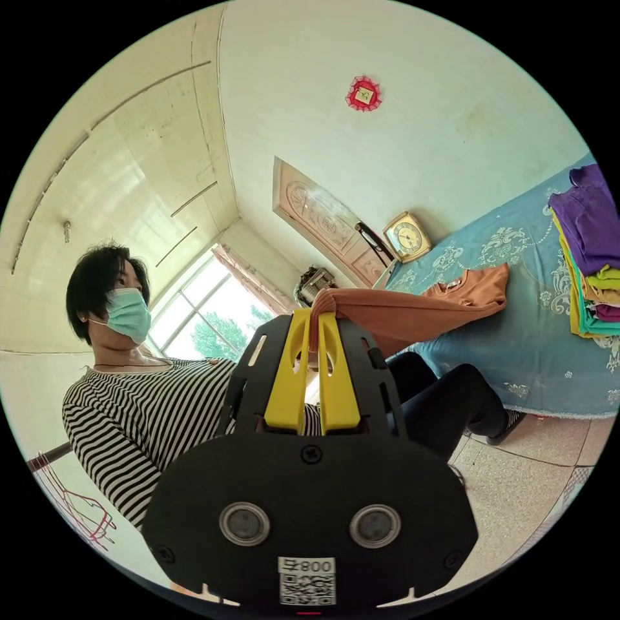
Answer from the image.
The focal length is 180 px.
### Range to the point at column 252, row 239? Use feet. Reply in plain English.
Its depth is about 13.0 feet.

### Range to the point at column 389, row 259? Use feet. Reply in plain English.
Its depth is about 6.5 feet.

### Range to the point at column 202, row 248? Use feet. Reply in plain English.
Its depth is about 12.2 feet.

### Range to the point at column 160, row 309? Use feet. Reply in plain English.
Its depth is about 11.8 feet.

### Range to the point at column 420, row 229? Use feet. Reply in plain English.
Its depth is about 4.5 feet.

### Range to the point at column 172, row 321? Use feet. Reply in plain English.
Its depth is about 12.2 feet.

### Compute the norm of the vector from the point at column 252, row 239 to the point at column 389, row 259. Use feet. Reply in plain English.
10.7 feet

